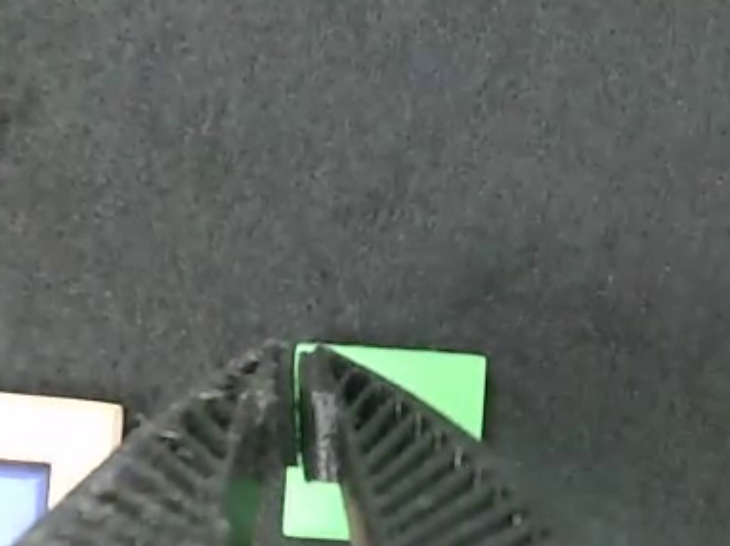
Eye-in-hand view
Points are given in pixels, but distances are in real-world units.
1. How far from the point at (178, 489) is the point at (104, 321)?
approx 3.0 inches
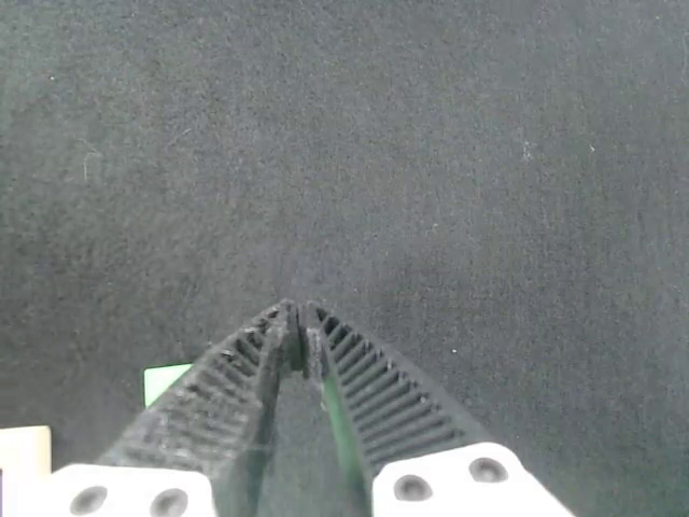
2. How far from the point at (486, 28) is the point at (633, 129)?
approx 2.8 inches
